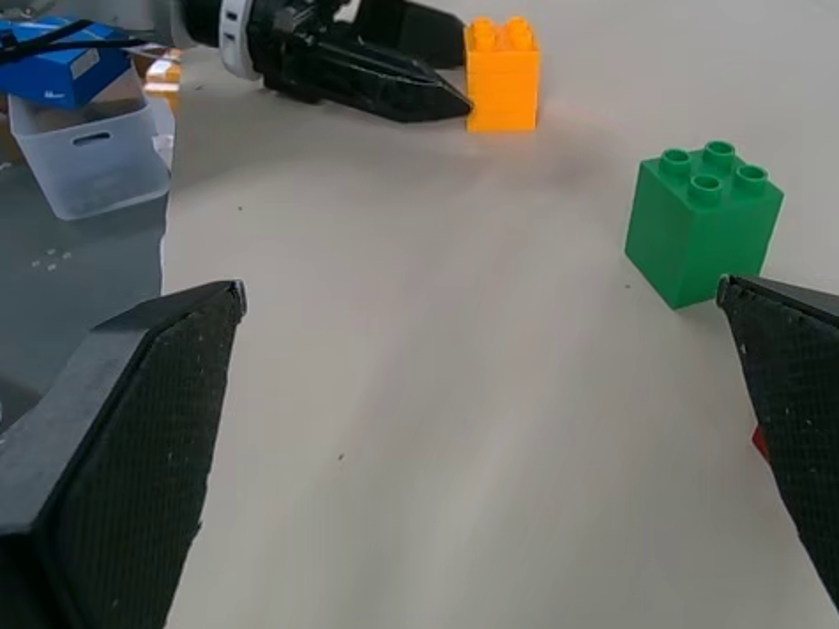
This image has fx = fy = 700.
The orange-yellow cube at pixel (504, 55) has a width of 3.0cm.
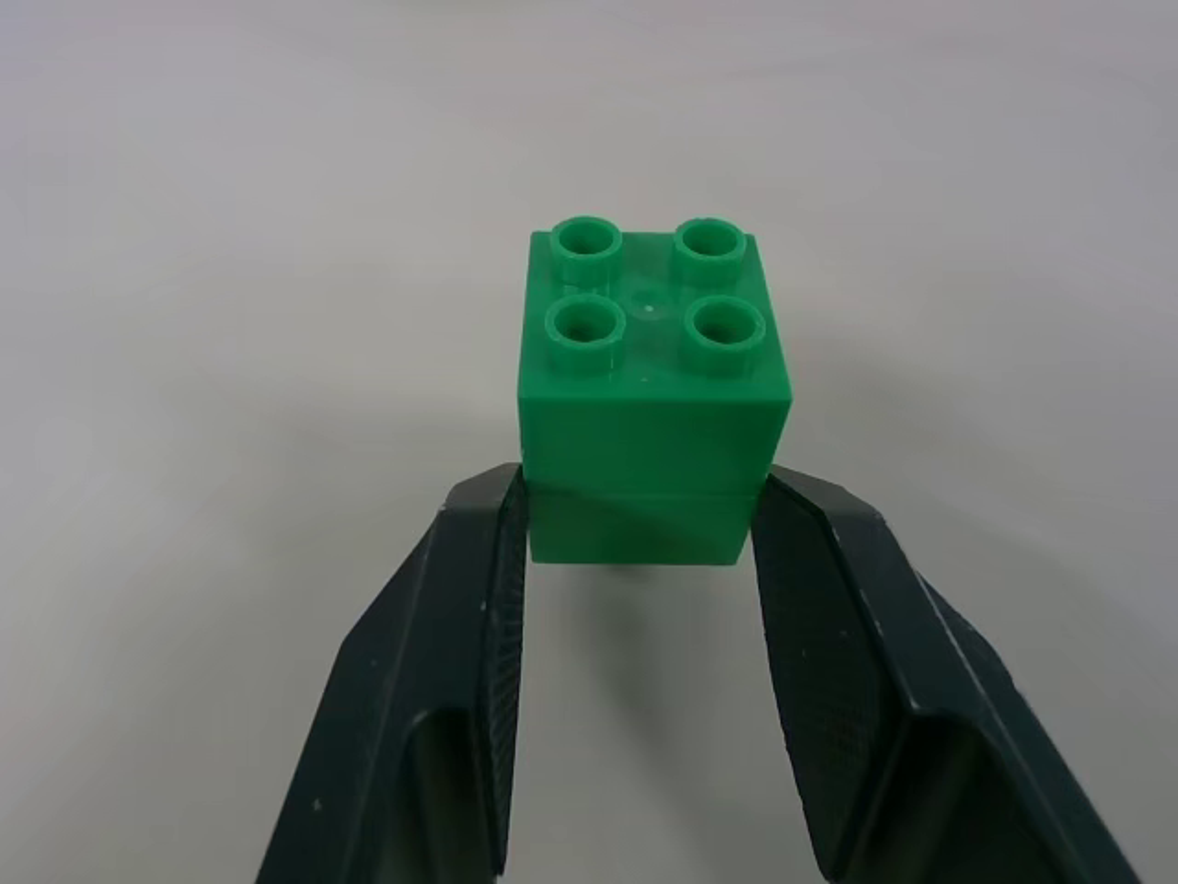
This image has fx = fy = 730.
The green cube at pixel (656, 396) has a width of 3.1cm.
